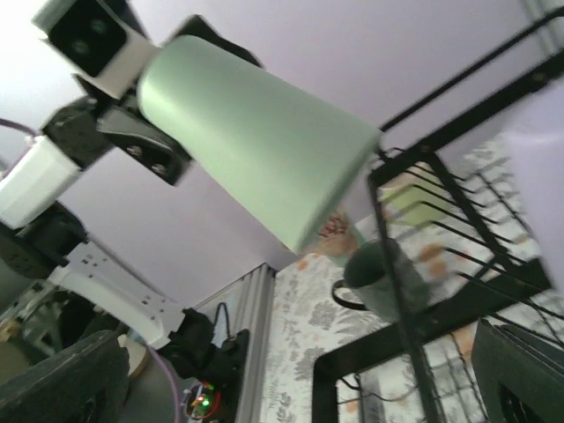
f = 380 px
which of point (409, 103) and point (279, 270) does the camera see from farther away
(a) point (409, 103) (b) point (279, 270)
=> (b)
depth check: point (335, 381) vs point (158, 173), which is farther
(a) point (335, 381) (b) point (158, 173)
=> (a)
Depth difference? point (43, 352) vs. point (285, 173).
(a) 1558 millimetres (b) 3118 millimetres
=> (b)
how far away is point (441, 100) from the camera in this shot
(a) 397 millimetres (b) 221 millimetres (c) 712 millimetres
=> (c)
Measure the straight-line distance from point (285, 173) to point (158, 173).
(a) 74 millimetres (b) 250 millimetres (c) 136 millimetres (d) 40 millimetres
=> (c)
